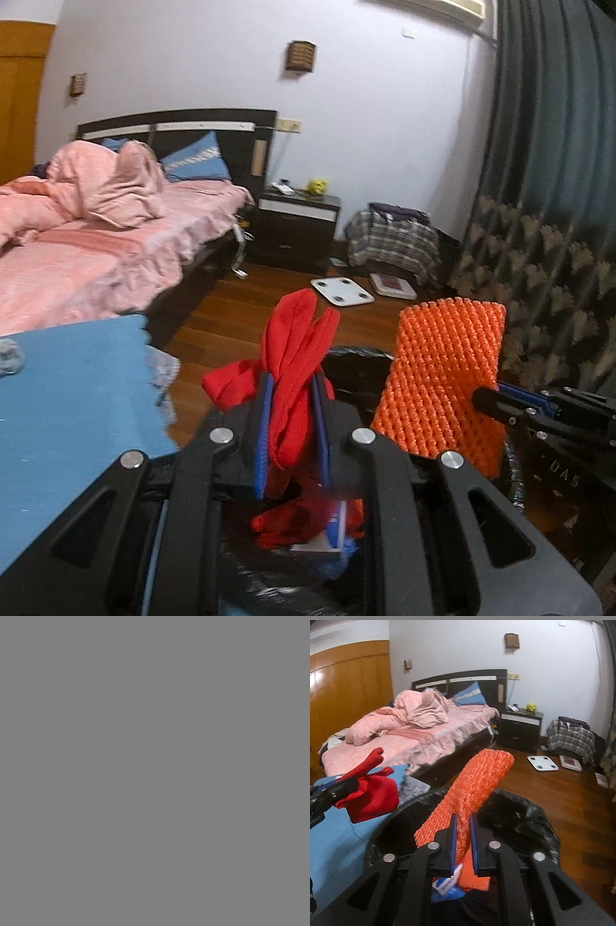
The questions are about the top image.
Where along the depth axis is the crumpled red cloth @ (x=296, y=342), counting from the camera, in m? 0.13m
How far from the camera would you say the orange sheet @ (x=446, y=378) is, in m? 0.18m
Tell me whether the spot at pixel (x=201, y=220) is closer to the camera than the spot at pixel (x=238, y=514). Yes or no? no
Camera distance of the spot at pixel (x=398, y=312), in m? 1.61m
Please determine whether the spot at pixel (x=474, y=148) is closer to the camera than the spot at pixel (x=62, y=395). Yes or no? no
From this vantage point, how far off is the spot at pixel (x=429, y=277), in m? 1.88m
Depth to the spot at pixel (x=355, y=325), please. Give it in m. 1.43m
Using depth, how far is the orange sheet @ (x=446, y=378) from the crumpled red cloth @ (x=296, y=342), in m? 0.12m
